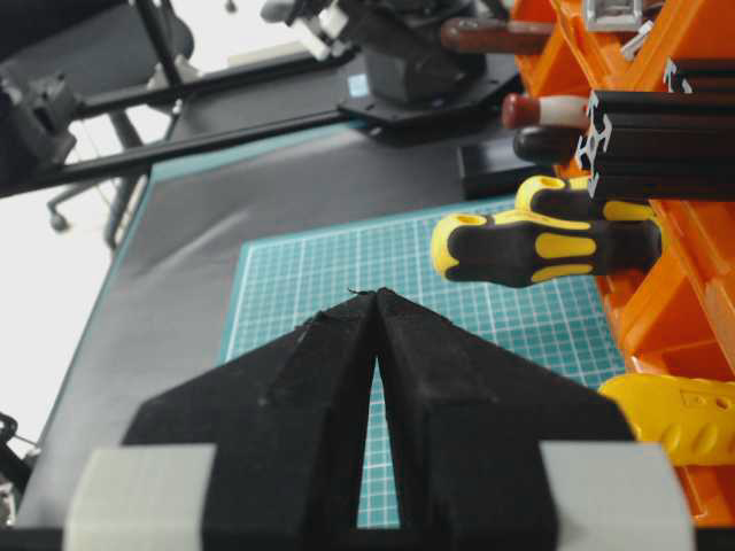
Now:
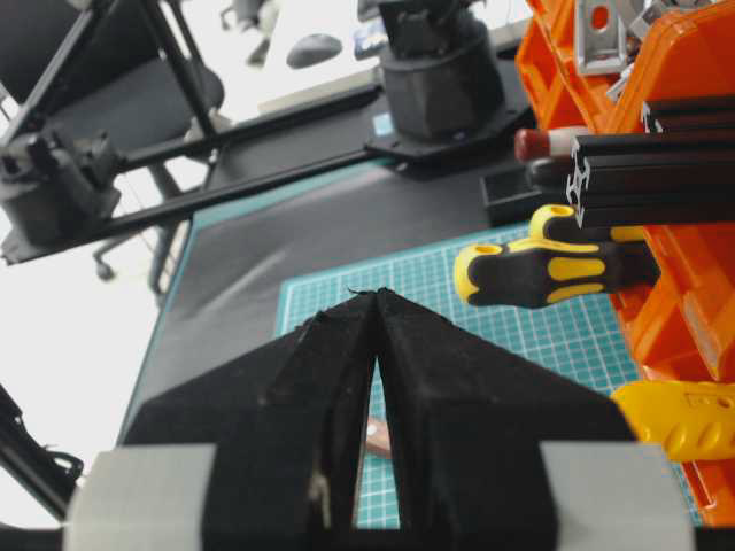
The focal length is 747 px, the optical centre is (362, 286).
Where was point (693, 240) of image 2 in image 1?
[719, 220]
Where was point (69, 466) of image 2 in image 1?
[2, 426]
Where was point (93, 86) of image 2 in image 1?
[55, 27]
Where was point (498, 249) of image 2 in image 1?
[482, 220]
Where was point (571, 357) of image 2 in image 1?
[541, 340]
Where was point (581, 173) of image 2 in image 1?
[599, 133]
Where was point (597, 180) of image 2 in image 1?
[617, 142]
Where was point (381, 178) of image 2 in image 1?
[354, 141]
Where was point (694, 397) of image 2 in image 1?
[689, 396]
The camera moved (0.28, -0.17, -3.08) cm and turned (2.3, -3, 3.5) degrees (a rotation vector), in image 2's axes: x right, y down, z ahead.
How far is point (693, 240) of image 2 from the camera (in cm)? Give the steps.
Match in image 1: (719, 220)
Lens distortion: small
Corrected for the turn = (719, 220) rotated by (-2.3, 3, -3.5) degrees = (763, 225)
Shift in x = 763 - 693 = 70 px
Pixels from centre = 763 - 362 = 401 px
Depth = (focal length · move right - pixels from centre · move ahead) / shift = (747 · 0.28 - 401 · (-3.08)) / 70 = (209.16 - (-1235.08)) / 70 = 1444.24 / 70 = 20.6 cm
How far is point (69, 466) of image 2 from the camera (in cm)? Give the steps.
Match in image 1: (2, 426)
Lens distortion: small
Corrected for the turn = (2, 426) rotated by (-2.3, 3, -3.5) degrees = (56, 474)
Shift in x = 56 - 69 = -13 px
Pixels from centre = 56 - 362 = -306 px
Depth = (focal length · move right - pixels from centre · move ahead) / shift = (747 · 0.28 - (-306) · (-3.08)) / (-13) = (209.16 - 942.48) / (-13) = -733.32 / (-13) = 56.4 cm
